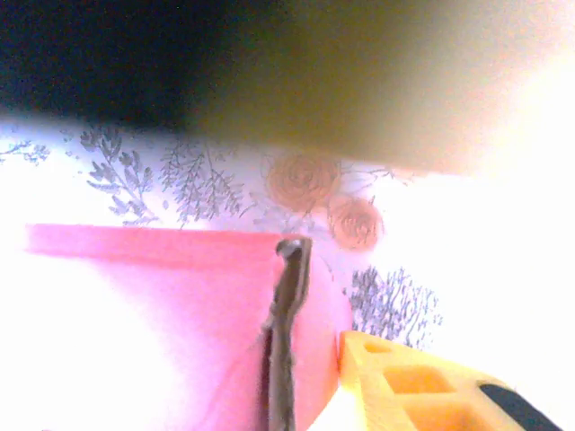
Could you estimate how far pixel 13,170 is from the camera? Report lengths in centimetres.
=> It's about 24.8 centimetres away.
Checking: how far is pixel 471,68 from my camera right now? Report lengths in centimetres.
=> I'd estimate 19.8 centimetres.
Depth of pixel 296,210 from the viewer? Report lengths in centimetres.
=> Depth: 19.2 centimetres.
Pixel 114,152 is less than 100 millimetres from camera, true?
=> no
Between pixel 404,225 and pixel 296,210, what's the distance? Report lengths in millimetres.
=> That's roughly 57 millimetres.
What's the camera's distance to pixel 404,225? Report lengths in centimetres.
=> Estimated at 17.7 centimetres.
